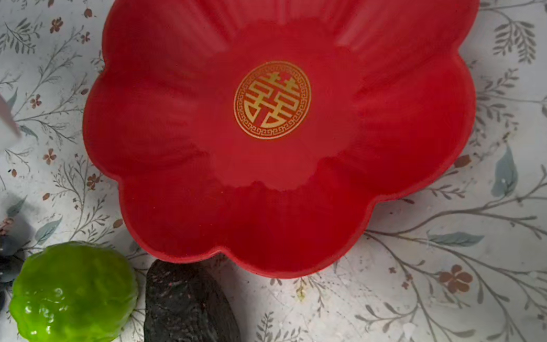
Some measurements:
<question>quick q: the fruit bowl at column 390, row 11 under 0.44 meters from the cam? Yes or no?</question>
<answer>yes</answer>
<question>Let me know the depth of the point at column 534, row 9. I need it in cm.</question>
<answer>25.0 centimeters</answer>
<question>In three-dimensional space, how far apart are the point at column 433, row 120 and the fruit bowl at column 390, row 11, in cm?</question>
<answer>8.6 centimeters</answer>
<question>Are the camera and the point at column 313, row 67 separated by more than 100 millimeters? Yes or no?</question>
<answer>yes</answer>
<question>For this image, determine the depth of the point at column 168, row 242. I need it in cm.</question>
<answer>21.2 centimeters</answer>
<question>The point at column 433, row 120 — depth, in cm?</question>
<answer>20.5 centimeters</answer>
